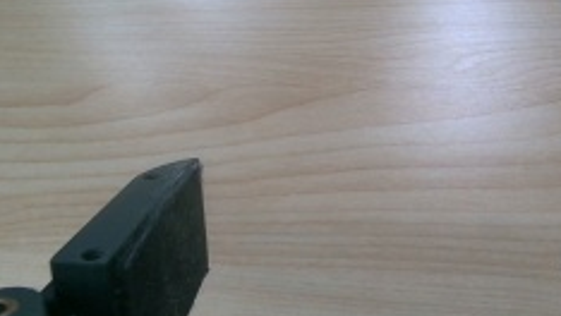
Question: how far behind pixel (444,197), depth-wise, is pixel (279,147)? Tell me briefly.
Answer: Looks like 30 mm.

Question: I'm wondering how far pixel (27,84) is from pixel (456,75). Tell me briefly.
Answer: 185 mm

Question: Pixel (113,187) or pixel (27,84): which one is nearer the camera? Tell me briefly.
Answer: Should be pixel (113,187).

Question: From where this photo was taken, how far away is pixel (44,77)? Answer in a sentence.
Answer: Pixel (44,77) sits about 246 mm away.

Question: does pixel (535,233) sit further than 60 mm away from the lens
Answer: yes

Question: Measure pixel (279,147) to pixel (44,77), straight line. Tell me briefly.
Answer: Looks like 123 mm.

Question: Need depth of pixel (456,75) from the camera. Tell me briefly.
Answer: Depth: 202 mm.

